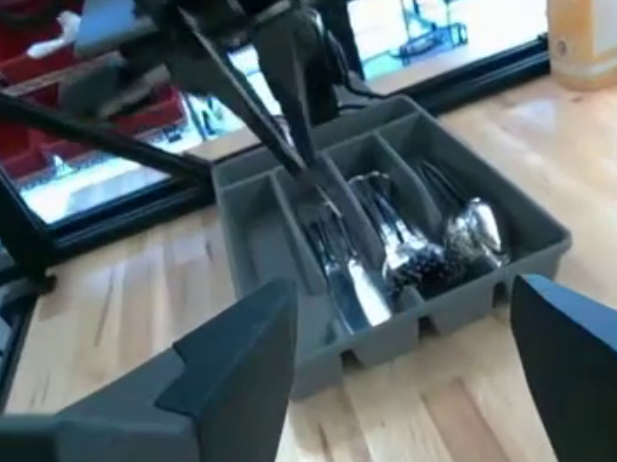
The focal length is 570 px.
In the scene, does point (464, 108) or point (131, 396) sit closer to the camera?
point (131, 396)

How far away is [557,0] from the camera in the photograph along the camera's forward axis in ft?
1.918

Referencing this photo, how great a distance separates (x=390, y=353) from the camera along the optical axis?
401mm

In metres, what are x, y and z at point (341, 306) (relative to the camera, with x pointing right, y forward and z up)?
(0.028, 0.459, -0.061)

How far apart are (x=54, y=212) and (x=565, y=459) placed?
0.739 m

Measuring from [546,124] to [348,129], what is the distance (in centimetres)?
21.9

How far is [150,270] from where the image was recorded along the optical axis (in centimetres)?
60.2

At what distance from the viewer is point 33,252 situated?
2.138 ft

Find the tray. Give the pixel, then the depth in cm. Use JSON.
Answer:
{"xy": [541, 261], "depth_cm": 37.6}

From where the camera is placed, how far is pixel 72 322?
568 mm

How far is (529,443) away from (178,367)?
1.024 feet

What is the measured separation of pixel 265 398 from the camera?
0.267 feet

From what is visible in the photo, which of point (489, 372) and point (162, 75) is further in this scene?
point (489, 372)

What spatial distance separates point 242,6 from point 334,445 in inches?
10.61

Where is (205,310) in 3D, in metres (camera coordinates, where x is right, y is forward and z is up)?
(-0.091, 0.520, -0.071)

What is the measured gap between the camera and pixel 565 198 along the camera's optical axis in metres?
0.483

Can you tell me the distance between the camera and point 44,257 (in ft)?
2.166

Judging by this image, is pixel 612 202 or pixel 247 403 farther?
pixel 612 202
